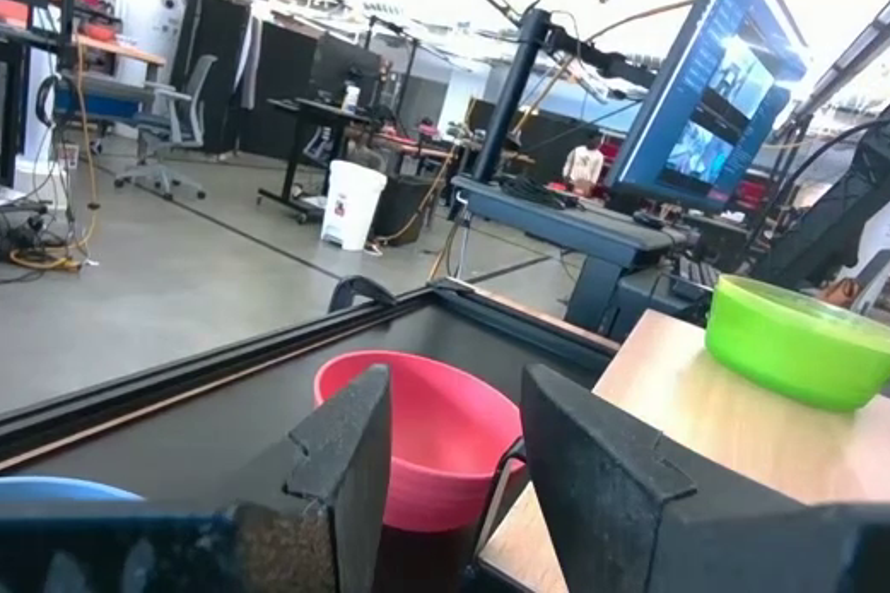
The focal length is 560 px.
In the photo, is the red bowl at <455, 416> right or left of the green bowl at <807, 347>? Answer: Left.
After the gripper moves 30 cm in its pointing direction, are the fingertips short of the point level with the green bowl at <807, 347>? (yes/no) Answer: No.
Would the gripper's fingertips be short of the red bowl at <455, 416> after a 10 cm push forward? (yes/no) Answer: Yes.
